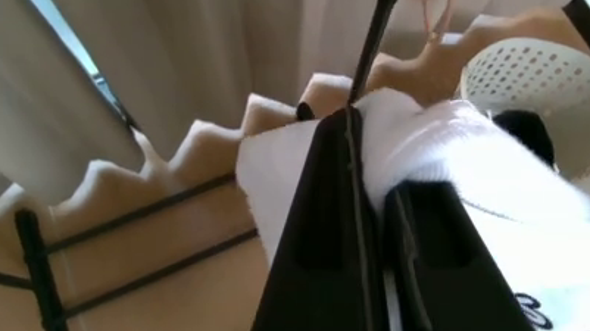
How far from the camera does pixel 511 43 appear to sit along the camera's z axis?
1.117 meters

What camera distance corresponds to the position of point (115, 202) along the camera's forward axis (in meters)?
1.277

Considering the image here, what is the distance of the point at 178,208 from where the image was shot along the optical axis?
127.7cm

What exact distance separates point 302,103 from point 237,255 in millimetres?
449

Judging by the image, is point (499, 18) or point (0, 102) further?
point (499, 18)

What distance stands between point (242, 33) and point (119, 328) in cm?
74.3

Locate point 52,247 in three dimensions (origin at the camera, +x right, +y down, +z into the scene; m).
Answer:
(-0.585, 0.198, 1.219)

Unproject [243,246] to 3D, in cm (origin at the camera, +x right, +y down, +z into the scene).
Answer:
(-12.8, 20.4, 124.8)

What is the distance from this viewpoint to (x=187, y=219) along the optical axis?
4.156ft

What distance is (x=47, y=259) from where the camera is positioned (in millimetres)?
1217

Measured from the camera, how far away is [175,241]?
49.10 inches

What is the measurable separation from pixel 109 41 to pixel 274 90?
1.841 feet

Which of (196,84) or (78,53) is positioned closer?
(78,53)

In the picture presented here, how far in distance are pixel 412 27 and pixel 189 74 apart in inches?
24.20

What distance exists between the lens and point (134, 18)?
0.815m

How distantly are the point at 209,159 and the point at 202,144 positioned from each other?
0.048 meters

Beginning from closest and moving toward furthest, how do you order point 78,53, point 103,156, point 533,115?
point 78,53, point 533,115, point 103,156

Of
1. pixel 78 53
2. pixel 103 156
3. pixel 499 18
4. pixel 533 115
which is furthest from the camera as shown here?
pixel 499 18

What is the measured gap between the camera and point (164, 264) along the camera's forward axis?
122.8cm

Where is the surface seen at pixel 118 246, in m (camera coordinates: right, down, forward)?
(-0.435, 0.199, 1.240)

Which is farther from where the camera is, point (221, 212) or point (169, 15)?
point (221, 212)

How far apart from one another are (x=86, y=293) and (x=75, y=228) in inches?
6.45

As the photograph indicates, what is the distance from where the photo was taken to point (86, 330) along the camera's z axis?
3.848 ft
